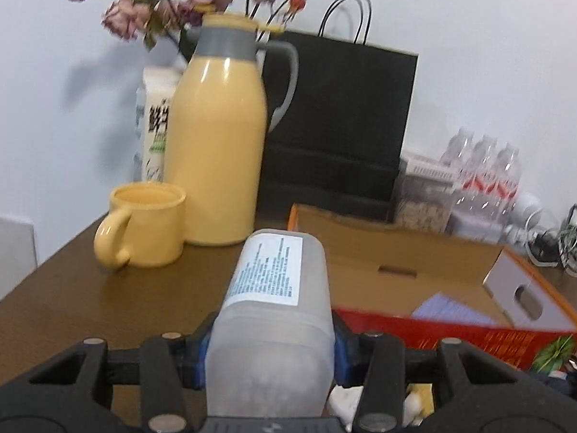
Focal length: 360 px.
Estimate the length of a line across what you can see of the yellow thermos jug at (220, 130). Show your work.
Real size ≈ 13.3 cm
Opposite edges: (169, 115), (263, 143)
Size in pixels = √((263 - 169)² + (143 - 115)²) = 98 px
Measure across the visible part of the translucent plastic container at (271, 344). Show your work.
Real size ≈ 3.9 cm
Opposite edges: (215, 322), (332, 324)
Size in pixels = √((332 - 215)² + (324 - 322)²) = 117 px
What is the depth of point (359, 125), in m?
0.57
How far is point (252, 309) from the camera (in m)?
0.11
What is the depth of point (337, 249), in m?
0.49
